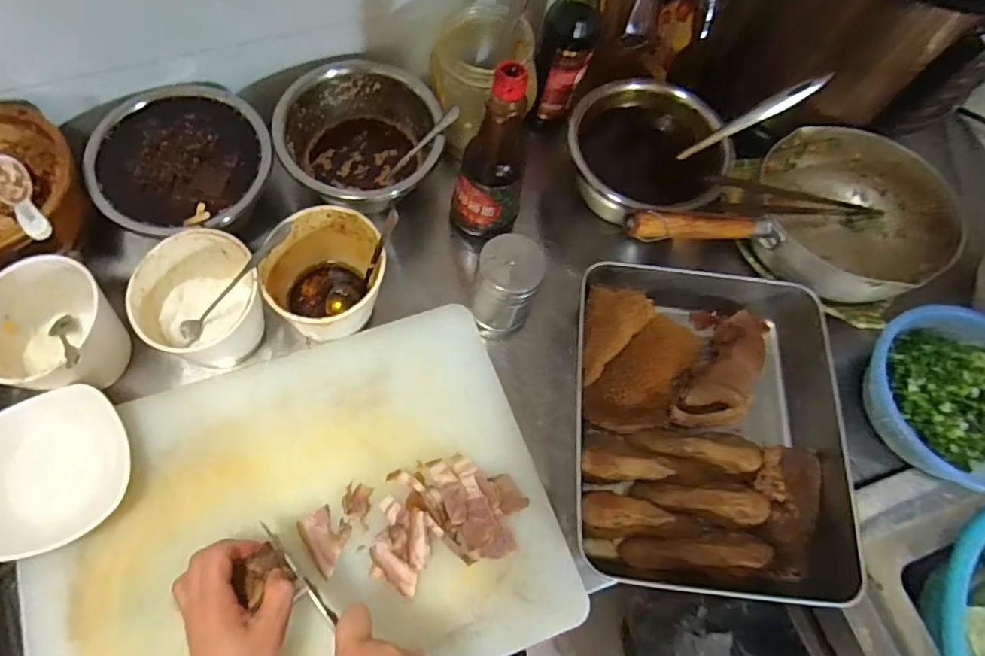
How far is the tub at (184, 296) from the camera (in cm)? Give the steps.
Edges: (201, 227), (201, 366)
Real size ~ 13.2 cm
Size in the image = 366 - 227 = 139 px
Focal length ~ 580 px
Depth = focal length * real size / size in the image = 580 * 13.2 / 139 = 55.1 cm
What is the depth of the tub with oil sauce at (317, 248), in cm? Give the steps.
Edges: (321, 205), (321, 342)
Real size ~ 13.4 cm
Size in the image = 342 - 205 = 137 px
Depth = focal length * real size / size in the image = 580 * 13.4 / 137 = 56.7 cm
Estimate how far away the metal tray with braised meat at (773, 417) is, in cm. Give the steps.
Edges: (719, 272), (719, 596)
Real size ~ 31.5 cm
Size in the image = 596 - 272 = 324 px
Depth = focal length * real size / size in the image = 580 * 31.5 / 324 = 56.4 cm
